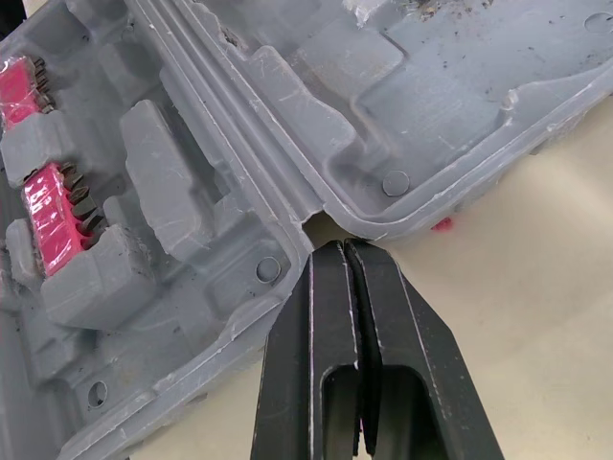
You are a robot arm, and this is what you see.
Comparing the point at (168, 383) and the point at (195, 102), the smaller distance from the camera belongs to the point at (168, 383).
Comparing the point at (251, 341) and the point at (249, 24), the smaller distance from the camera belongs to the point at (251, 341).
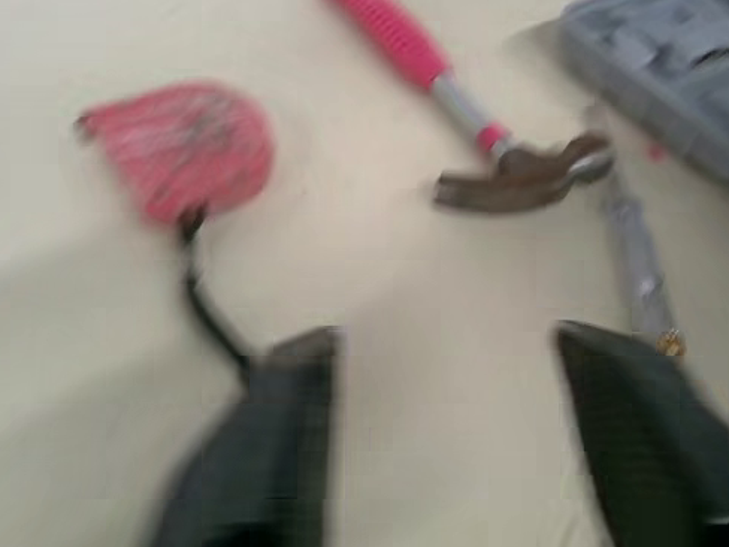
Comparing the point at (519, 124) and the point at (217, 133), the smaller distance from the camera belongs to the point at (217, 133).
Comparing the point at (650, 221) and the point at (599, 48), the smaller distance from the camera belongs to the point at (650, 221).
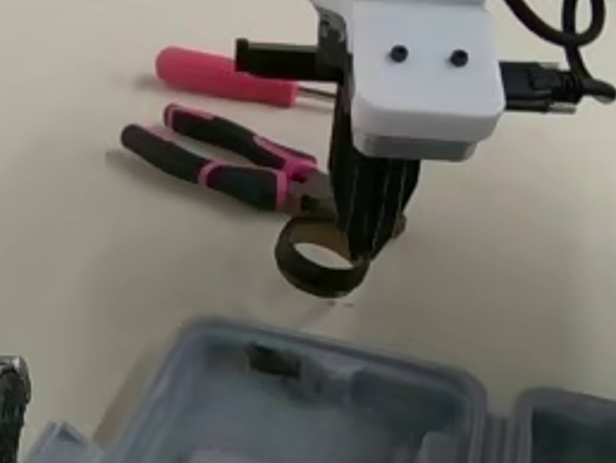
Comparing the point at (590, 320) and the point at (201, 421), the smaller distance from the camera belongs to the point at (201, 421).
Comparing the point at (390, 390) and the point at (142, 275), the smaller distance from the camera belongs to the point at (390, 390).
